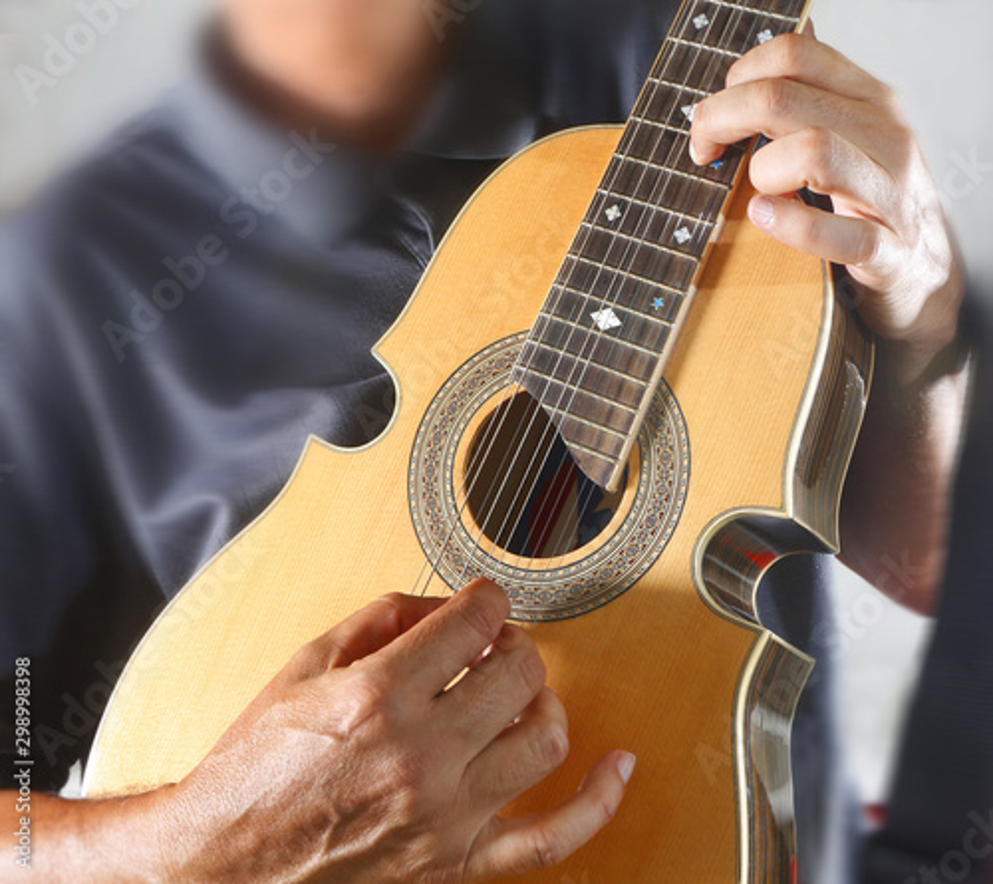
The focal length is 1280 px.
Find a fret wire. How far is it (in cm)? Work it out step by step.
Pixel: (588, 358)
Edges: (527, 342), (646, 380)
Span in pixels = sqrt((646 - 527)^2 + (380 - 342)^2) = 125 px
Physical span ≈ 5.3 cm
Distance = focal length * physical span / span in pixels = 1280 * 5.3 / 125 = 54.3 cm
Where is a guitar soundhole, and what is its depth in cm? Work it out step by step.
Pixel: (499, 491)
Edges: (414, 443), (664, 547)
Span in pixels = sqrt((664 - 414)^2 + (547 - 443)^2) = 271 px
Physical span ≈ 11.5 cm
Distance = focal length * physical span / span in pixels = 1280 * 11.5 / 271 = 54.3 cm
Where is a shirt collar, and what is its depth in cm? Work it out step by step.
Pixel: (348, 177)
Edges: (209, 169), (535, 90)
Span in pixels = sqrt((535 - 209)^2 + (169 - 90)^2) = 335 px
Physical span ≈ 18.4 cm
Distance = focal length * physical span / span in pixels = 1280 * 18.4 / 335 = 70.3 cm
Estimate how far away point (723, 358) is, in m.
0.53
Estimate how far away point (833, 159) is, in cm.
49.7
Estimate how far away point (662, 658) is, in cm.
49.7
